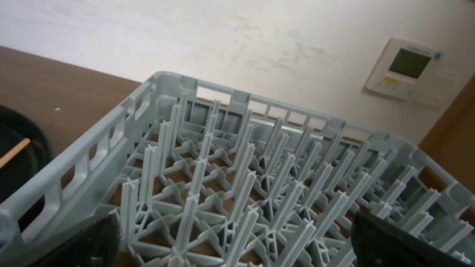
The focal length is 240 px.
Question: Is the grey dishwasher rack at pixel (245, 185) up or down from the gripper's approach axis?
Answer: down

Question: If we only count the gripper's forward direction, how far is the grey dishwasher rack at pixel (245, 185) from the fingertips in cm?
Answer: 14.0

